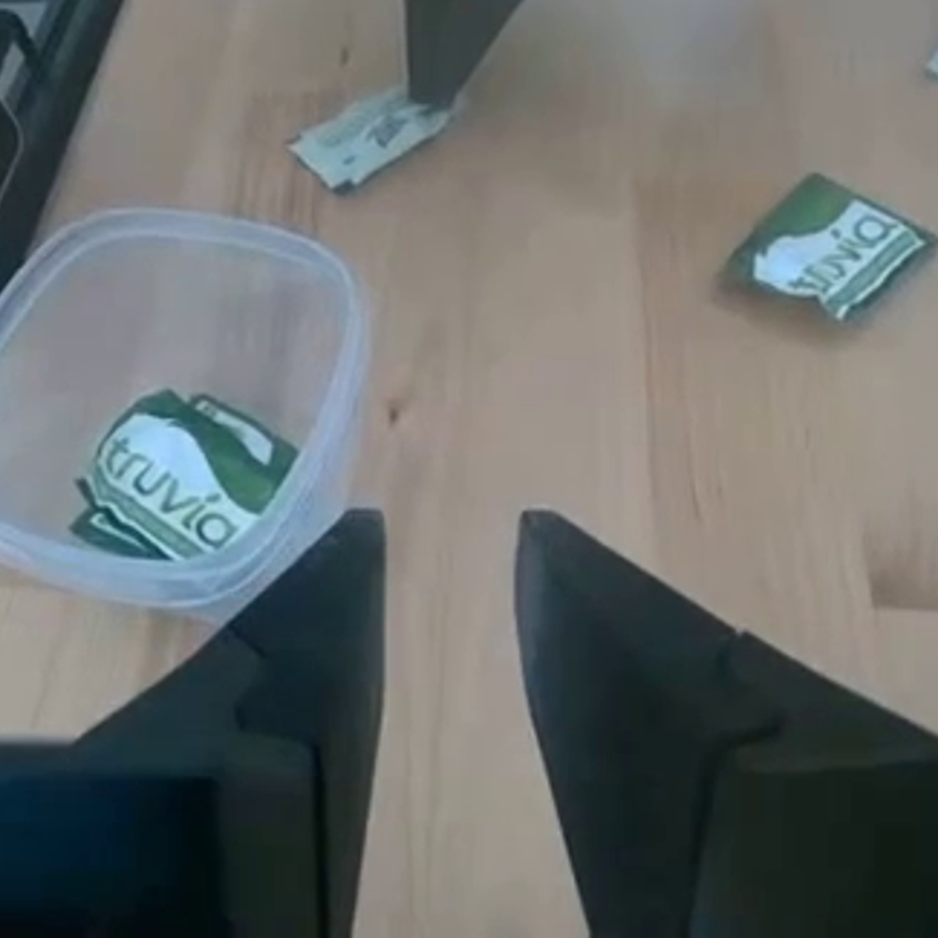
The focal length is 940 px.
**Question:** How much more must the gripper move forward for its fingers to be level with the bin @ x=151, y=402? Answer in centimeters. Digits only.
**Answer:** 13.1

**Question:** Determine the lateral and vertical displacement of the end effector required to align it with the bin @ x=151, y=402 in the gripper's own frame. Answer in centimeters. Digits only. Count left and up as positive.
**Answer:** [+6.5, -2.4]

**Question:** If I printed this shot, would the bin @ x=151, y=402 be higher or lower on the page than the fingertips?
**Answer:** higher

